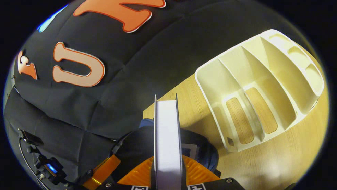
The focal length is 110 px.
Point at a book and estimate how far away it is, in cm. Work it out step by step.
Position in the image: (167, 144)
Edges: (153, 150), (181, 149)
Apparent size = √((181 − 153)² + (150 − 149)²) = 28 px
Actual size ≈ 3.3 cm
Depth = focal length × actual size ÷ apparent size = 110 × 3.3 ÷ 28 = 13.0 cm
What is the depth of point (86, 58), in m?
0.325
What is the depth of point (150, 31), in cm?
29.6
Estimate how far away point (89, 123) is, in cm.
66.6
